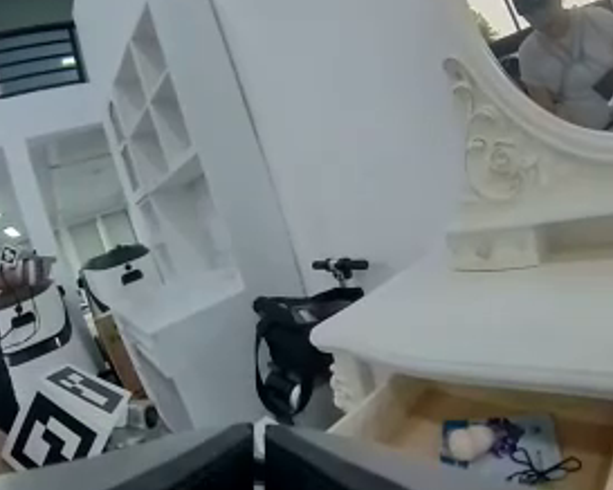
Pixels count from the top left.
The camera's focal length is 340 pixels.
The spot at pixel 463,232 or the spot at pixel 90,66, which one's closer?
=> spot at pixel 463,232
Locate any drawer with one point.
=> 447,410
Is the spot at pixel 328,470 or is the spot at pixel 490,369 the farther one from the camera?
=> spot at pixel 490,369
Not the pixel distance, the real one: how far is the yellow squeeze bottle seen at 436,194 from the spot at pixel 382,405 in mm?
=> Not found.
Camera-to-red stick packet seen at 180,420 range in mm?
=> Red stick packet not visible.
